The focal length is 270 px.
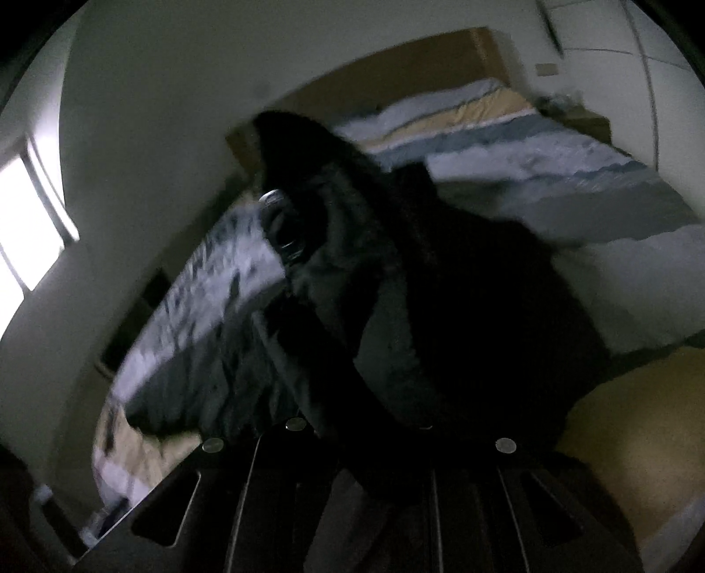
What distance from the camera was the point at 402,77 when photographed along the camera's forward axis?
3.706ft

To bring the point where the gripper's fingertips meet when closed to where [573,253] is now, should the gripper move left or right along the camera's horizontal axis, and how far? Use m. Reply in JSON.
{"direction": "right", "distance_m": 0.292}

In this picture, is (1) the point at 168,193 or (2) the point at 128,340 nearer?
(2) the point at 128,340

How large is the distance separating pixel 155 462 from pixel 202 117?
206.6 cm

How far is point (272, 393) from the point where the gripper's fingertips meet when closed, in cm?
20.8

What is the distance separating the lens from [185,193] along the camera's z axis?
1.59 m

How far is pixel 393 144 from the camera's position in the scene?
102.8 centimetres

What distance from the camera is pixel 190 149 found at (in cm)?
153.4

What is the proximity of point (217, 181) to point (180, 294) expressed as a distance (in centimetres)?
132.5

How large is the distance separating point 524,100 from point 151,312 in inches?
93.32

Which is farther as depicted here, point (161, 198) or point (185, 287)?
point (161, 198)

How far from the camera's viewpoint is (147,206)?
1.33 m

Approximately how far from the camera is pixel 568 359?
0.18 meters

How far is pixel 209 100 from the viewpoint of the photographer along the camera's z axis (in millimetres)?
1285

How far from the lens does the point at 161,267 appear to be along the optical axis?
57.14 inches

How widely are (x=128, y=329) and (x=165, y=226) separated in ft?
2.41

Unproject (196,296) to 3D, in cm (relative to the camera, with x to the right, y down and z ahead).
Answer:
(-53.9, -1.1, 78.1)

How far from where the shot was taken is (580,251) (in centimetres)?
27.7

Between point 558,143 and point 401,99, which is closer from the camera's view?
point 558,143

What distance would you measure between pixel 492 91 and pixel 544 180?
2.930 ft

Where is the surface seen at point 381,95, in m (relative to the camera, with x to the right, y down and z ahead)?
(0.130, -1.180, 1.234)

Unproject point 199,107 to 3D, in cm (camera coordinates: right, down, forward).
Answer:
(-114.2, -137.6, 131.2)

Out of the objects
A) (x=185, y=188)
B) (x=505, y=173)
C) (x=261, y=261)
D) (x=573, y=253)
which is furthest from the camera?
(x=185, y=188)

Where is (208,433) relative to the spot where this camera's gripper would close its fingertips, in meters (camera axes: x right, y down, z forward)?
(-0.199, 0.138, 0.155)

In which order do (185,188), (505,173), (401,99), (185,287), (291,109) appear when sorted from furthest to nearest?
(185,188), (291,109), (401,99), (185,287), (505,173)

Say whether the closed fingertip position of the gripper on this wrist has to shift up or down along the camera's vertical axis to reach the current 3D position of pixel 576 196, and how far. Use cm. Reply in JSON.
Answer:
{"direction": "up", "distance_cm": 22.5}

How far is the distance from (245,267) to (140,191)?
1.39 meters
